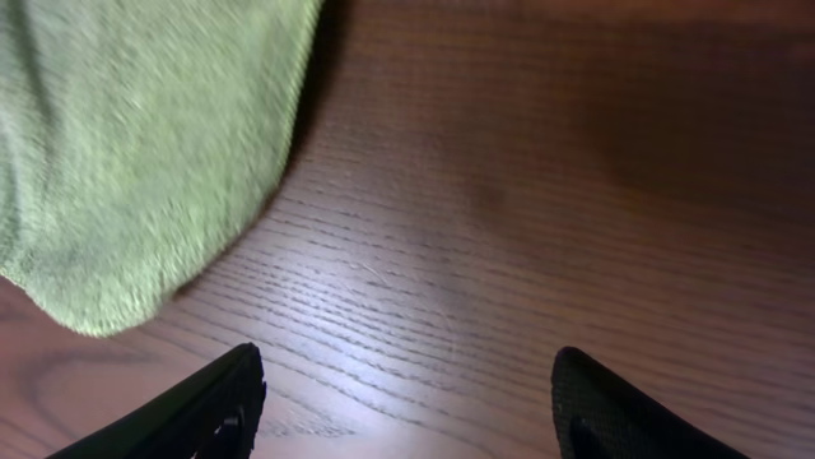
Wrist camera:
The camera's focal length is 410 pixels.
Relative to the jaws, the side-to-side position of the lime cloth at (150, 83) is one hundred eleven millimetres left.
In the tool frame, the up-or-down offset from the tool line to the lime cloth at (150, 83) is fifty-four millimetres up.
